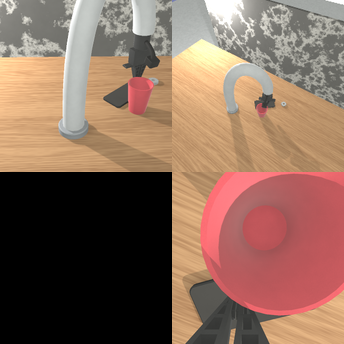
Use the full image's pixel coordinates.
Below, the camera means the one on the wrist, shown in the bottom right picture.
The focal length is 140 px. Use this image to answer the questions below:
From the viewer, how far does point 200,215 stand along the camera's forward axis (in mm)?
159

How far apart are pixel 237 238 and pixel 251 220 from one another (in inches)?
1.52

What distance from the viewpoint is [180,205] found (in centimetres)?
15.5

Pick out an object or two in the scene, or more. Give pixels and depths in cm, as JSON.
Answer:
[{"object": "cup", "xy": [283, 238], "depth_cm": 16.7}]

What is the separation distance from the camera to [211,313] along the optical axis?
18.4cm

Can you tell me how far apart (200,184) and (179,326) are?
189 millimetres

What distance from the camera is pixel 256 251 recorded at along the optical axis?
0.162m

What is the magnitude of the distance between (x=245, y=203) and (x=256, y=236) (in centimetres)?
5.5

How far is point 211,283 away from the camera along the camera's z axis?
173mm

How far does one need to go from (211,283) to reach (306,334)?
0.503ft

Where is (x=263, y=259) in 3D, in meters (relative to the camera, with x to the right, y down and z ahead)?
(0.005, 0.002, 0.143)

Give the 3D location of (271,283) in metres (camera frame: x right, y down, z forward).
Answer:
(0.010, 0.018, 0.103)

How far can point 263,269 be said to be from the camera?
0.403 feet

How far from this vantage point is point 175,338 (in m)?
0.201

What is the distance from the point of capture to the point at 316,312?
0.659ft
